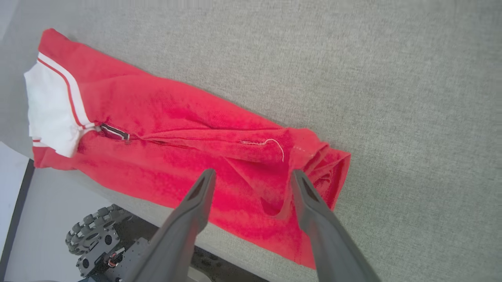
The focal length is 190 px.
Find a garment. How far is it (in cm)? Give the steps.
Location: (156, 112)
Endpoints: (157, 203), (202, 90)
Span in pixels = √((202 − 157)² + (203 − 90)²) = 122 px
Physical span ≈ 13.1 cm
Depth = focal length × physical span / span in pixels = 190 × 13.1 / 122 = 20.4 cm
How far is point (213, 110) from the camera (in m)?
0.185
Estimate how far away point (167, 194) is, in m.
0.203
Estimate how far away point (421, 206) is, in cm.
14.5
